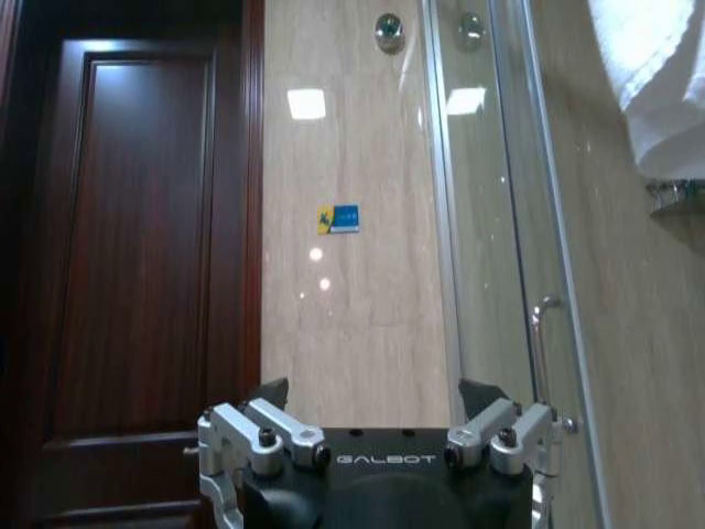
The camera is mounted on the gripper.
Give me the range from the camera to the point at (379, 36). Use cm. Just the number.
112.8

Please compare the point at (570, 354) and the point at (411, 261) and say which is nearer to the camera.
point at (570, 354)

camera to the point at (89, 303) distance pls
Use cm. Just the number.
102.7

Guess how far the point at (581, 201) is from the lens. Use cm. Just the number.
107.2

